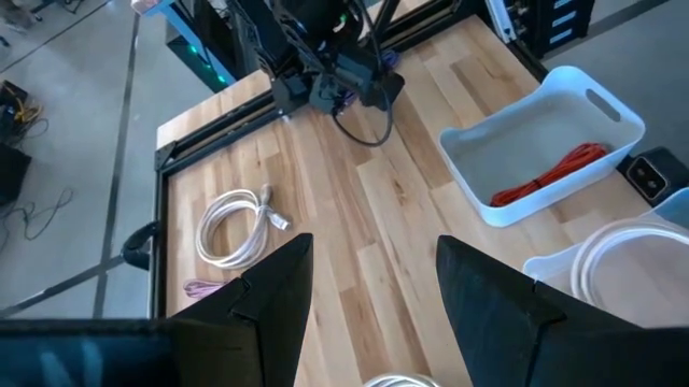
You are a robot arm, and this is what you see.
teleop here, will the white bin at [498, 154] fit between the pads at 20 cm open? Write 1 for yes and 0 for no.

1

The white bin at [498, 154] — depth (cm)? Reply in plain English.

Looking through the camera, the white bin at [498, 154] is about 50.5 cm away.

